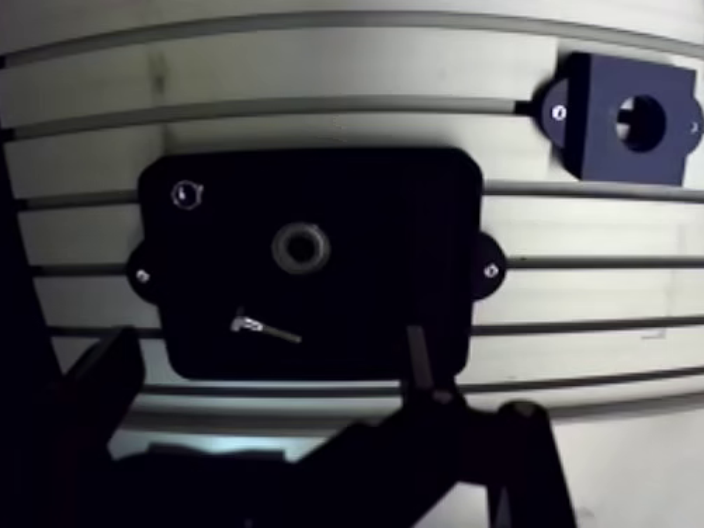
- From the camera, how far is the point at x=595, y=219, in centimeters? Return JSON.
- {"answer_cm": 32.4}
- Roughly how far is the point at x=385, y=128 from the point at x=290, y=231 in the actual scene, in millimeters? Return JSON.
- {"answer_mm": 81}
